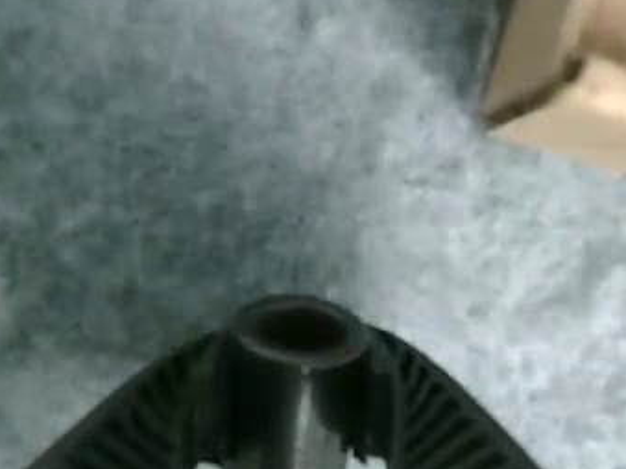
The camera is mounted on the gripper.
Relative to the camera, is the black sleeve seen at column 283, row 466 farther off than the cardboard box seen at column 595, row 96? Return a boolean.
true
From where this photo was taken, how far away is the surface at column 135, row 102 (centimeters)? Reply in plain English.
From the viewpoint of this photo, the surface at column 135, row 102 is 13 cm away.
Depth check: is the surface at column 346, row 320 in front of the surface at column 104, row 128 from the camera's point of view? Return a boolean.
true
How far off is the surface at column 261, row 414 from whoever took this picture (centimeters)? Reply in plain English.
The image puts the surface at column 261, row 414 at a depth of 10 cm.
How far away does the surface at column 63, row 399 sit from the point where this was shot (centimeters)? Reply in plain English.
Seen from the camera, the surface at column 63, row 399 lies at a depth of 14 cm.
